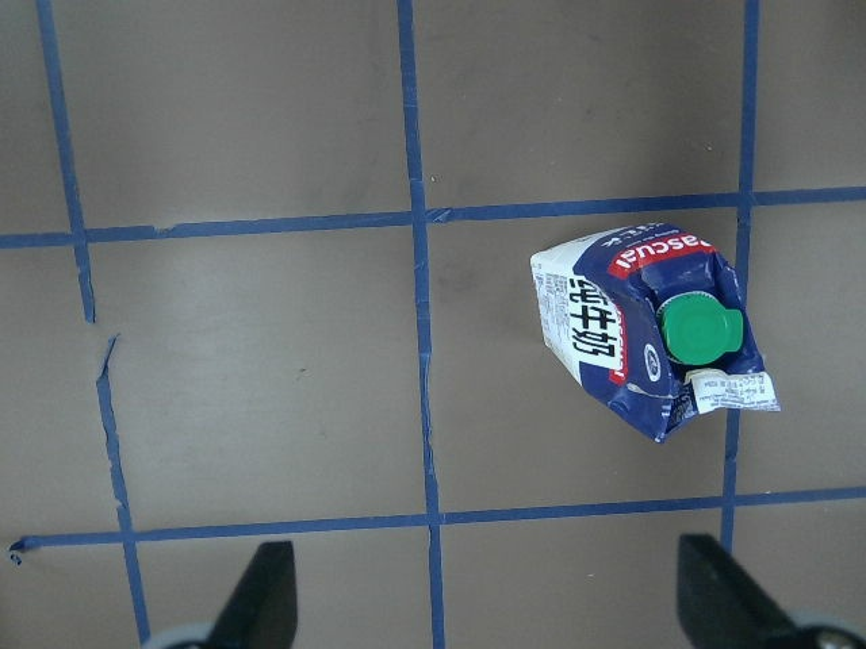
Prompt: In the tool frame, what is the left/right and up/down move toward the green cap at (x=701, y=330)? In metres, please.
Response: right 0.105; up 0.042

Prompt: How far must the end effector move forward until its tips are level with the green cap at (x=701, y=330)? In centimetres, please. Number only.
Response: 12.2

